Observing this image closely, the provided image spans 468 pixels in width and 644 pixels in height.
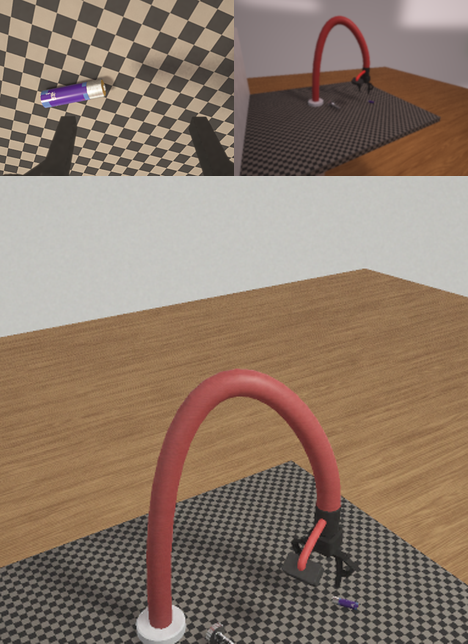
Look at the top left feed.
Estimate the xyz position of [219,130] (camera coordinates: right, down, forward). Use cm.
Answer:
(10.0, 4.1, 22.2)

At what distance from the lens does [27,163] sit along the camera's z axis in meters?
0.250

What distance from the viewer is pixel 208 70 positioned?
181mm

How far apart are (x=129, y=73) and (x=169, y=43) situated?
0.039 metres

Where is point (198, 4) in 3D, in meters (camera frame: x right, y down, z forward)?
(0.053, -0.055, 0.150)

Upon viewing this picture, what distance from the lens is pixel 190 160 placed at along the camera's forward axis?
0.820 feet

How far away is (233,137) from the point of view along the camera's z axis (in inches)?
8.98

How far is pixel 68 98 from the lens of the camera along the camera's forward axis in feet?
0.583

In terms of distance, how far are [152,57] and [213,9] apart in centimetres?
5.1

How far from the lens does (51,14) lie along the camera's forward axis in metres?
0.153

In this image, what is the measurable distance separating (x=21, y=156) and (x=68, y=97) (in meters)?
0.111

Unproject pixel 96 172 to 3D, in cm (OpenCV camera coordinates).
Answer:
(-2.4, 9.6, 26.1)

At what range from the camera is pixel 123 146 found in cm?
23.4

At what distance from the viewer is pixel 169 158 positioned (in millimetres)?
247

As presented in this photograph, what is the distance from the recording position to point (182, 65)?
0.178m
